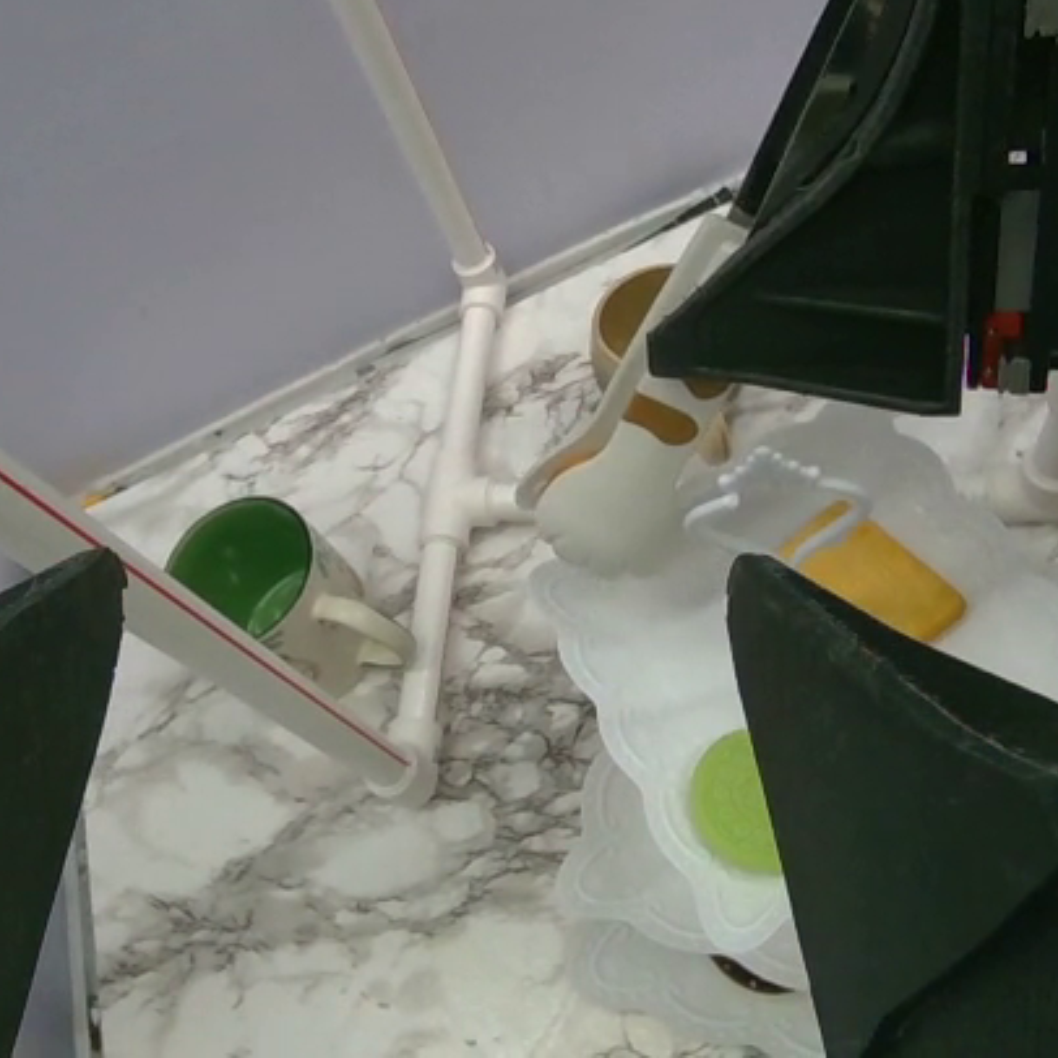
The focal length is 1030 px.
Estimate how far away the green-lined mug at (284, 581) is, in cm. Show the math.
Actual size ≈ 14.9 cm
Opposite edges: (202, 519), (391, 663)
Apparent size = √((391 − 202)² + (663 − 519)²) = 238 px
Distance from the camera = focal length × actual size / apparent size = 1030 × 14.9 / 238 = 64.5 cm
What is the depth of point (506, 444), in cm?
73.4
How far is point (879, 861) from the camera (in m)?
0.095
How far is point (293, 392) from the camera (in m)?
0.826
